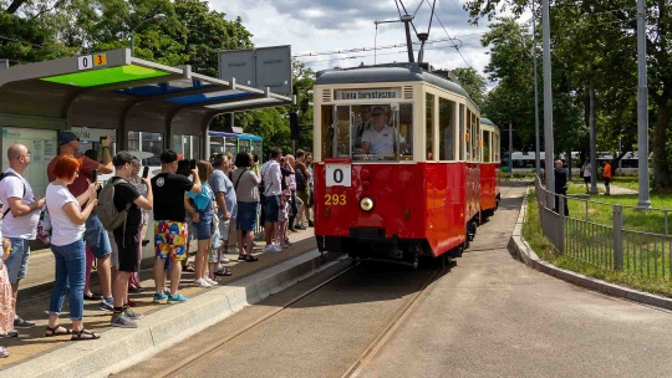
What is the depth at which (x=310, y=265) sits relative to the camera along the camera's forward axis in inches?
526

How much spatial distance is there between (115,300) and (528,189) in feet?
133

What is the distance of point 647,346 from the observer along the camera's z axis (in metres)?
8.07

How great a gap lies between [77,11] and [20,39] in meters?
2.69

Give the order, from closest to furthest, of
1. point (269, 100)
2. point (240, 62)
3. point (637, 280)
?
point (637, 280), point (269, 100), point (240, 62)

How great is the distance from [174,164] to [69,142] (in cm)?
169

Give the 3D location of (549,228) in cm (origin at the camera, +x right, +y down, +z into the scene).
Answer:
(409, 75, 1643)

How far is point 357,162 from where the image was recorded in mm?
11547

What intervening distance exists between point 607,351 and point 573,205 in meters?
7.96

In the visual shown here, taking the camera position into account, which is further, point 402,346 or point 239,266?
point 239,266

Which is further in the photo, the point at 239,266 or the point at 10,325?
the point at 239,266

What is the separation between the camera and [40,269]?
12.3 meters

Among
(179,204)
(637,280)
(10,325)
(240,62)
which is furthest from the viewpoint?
(240,62)

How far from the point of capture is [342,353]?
759 cm

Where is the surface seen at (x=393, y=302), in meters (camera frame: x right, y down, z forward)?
(0.70, 1.42, 10.41)

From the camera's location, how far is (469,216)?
15.6 metres

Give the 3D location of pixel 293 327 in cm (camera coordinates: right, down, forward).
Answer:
(-47, 148, 879)

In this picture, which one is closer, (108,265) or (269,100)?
(108,265)

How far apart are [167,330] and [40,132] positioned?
15.1 ft

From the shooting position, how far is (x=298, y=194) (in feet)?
62.6

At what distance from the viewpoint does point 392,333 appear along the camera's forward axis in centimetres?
850

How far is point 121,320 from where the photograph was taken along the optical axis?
7725mm

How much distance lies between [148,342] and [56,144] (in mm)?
5056
